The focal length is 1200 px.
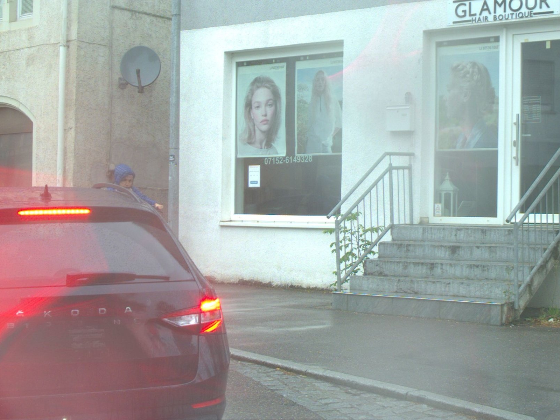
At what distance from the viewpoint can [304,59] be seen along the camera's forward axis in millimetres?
16353

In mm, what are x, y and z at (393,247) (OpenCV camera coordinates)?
(1317, 435, 13934)

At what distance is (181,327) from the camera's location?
5590 mm

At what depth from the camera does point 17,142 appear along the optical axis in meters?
21.5

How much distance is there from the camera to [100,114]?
19.4 m

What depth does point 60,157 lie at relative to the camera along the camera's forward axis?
1955 cm

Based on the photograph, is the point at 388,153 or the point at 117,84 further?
the point at 117,84

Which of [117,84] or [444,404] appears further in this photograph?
[117,84]

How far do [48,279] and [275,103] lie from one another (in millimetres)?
11438

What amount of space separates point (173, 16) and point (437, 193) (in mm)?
7926

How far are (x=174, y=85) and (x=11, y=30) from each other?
2953 millimetres

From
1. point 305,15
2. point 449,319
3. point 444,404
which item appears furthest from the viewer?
point 305,15

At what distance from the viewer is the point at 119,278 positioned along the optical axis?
5527mm

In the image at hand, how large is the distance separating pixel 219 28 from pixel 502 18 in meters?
4.61

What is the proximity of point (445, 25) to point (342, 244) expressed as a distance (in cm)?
308

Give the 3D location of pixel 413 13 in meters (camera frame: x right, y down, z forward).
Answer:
(1.65, -2.41, 14.82)

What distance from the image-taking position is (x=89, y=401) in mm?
5396

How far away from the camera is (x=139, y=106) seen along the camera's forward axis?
20241mm

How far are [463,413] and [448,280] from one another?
17.7ft

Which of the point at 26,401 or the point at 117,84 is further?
the point at 117,84

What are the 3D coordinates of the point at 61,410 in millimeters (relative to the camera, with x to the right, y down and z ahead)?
(-987, 897, 5406)

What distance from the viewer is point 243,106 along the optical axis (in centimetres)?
1697

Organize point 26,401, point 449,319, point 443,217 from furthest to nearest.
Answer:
1. point 443,217
2. point 449,319
3. point 26,401
